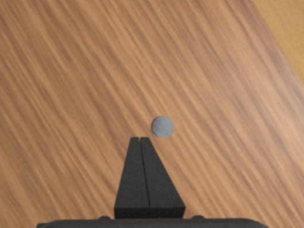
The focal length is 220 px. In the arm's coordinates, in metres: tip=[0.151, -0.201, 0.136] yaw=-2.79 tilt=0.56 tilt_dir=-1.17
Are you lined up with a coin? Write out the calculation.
Coin: at (163, 127)
Where the gripper would land: (135, 113)
Offset right in the picture ≈ 0.033 m
Offset up in the picture ≈ -0.015 m
Picture right, in the arm's axes = (cos(yaw), sin(yaw)) = (cos(-2.79), sin(-2.79)) = (-0.939, -0.344)
Picture up, in the arm's axes = (-sin(yaw), cos(yaw)) = (0.344, -0.939)
Move = offset right × picture right + offset up × picture up = 0.033 × (-0.939, -0.344) + (-0.015) × (0.344, -0.939) = (-0.036, 0.003) m
New position = tip + move = (0.151, -0.201) + (-0.036, 0.003) = (0.115, -0.198) m
Distance to move = √((-0.036)² + 0.003²) = 0.036 m
Lined up (within 0.02 m)? 0.036 ≥ 0.02, so no
